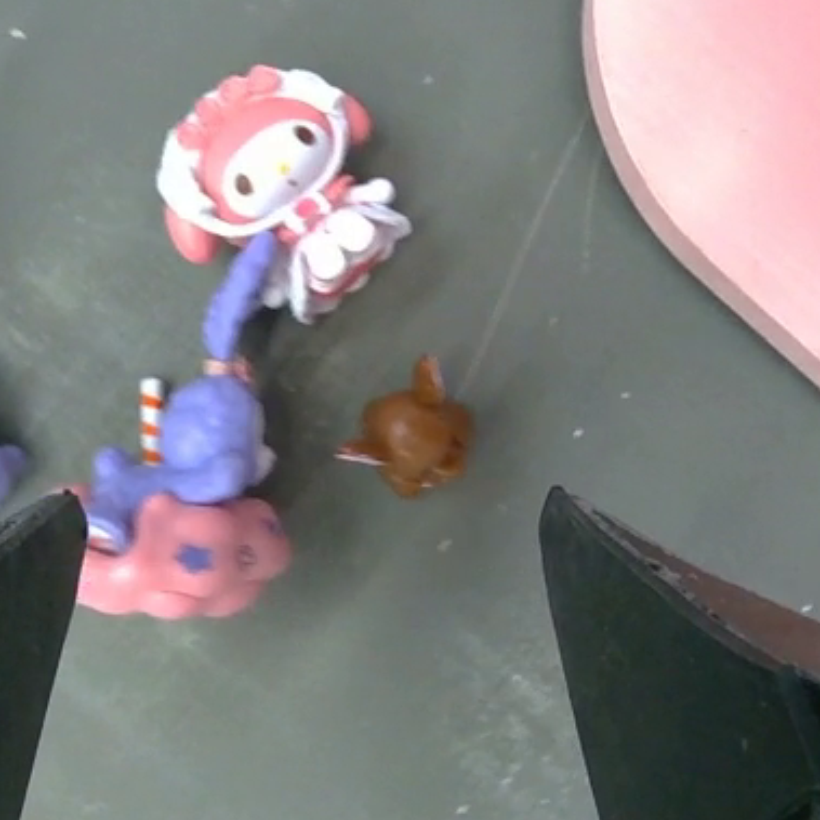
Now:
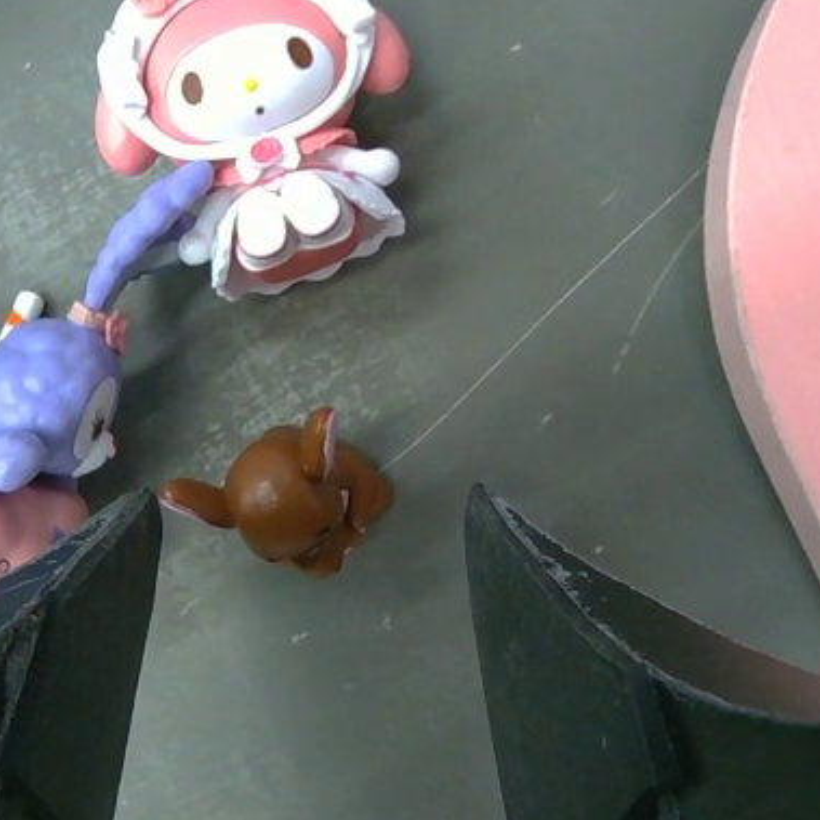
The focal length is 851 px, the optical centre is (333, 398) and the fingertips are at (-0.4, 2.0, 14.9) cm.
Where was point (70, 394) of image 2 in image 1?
[242, 418]
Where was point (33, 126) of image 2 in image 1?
[101, 261]
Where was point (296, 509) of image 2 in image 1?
[430, 431]
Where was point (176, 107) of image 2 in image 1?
[235, 201]
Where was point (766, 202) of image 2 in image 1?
[641, 118]
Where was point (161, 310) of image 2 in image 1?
[252, 354]
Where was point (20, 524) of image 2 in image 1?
[241, 519]
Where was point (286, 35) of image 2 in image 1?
[291, 127]
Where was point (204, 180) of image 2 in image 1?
[271, 242]
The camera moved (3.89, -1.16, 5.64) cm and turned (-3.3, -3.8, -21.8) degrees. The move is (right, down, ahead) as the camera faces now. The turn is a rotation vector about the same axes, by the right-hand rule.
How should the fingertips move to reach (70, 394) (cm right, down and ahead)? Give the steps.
In image 1: (242, 418)
Lens distortion: small
With the camera's turn undone = (242, 418) rotated by (3.3, 3.8, 21.8) degrees = (306, 346)
Disparity in x = 306 - 70 = 236 px
Pixels from centre = 306 - 333 = -27 px
Depth = (focal length * move right - pixels from centre * move ahead) / disparity = (851 * 3.89 - (-27) * 5.64) / 236 = (3310.39 - (-152.28)) / 236 = 3462.67 / 236 = 14.7 cm
Right of the camera = (x - centre x) * depth / focal length = (70 - 333) * 14.7 / 851 = -4.5 cm
Down from the camera = (y - centre y) * depth / focal length = (394 - 398) * 14.7 / 851 = -0.1 cm
Offset = (right, down, depth) - fingertips = (-4.5, -0.1, 14.7) - (-0.4, 2.0, 14.9) = (-4.1, -2.1, -0.2) cm
Between the fingers? maybe
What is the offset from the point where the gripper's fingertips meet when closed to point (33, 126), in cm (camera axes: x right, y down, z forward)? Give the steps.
In image 1: (101, 261)
Lens distortion: small
With the camera's turn undone = (101, 261) rotated by (3.3, 3.8, 21.8) degrees = (233, 147)
Disparity in x = 233 - 33 = 200 px
Pixels from centre = 233 - 333 = -100 px
Depth = (focal length * move right - pixels from centre * move ahead) / disparity = (851 * 3.89 - (-100) * 5.64) / 200 = (3310.39 - (-564)) / 200 = 3874.39 / 200 = 19.4 cm
Right of the camera = (x - centre x) * depth / focal length = (33 - 333) * 19.4 / 851 = -6.8 cm
Down from the camera = (y - centre y) * depth / focal length = (126 - 398) * 19.4 / 851 = -6.2 cm
Offset = (right, down, depth) - fingertips = (-6.8, -6.2, 19.4) - (-0.4, 2.0, 14.9) = (-6.4, -8.2, 4.5) cm
Between the fingers? no
